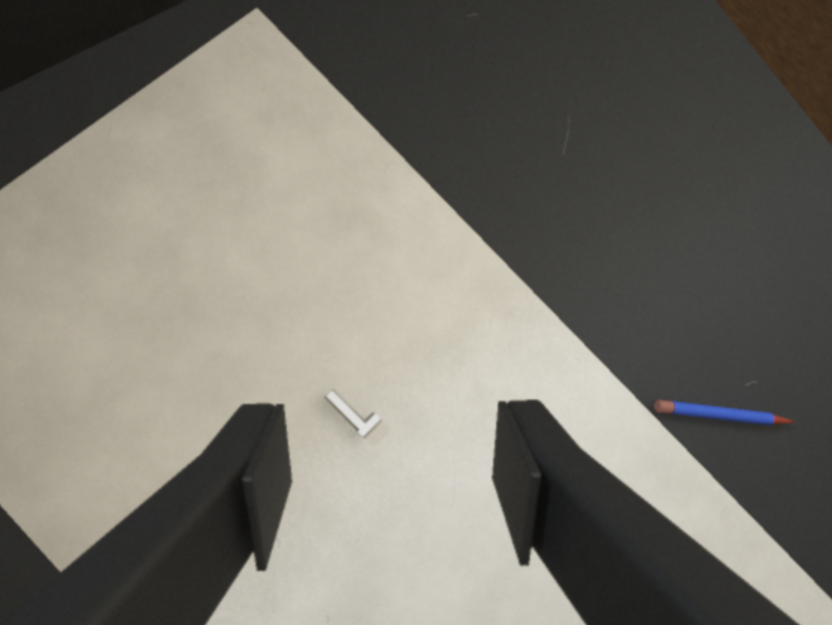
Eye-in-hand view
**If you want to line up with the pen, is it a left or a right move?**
Right

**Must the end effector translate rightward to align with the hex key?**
No

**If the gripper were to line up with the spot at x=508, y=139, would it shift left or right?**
Right

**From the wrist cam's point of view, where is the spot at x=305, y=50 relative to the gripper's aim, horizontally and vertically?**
Left: 66 mm; up: 134 mm

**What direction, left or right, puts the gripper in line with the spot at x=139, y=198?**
Left

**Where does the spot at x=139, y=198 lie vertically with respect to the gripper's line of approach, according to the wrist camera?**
Up: 28 mm

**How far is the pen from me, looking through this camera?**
Roughly 366 mm

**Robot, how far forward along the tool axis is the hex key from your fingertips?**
Roughly 209 mm

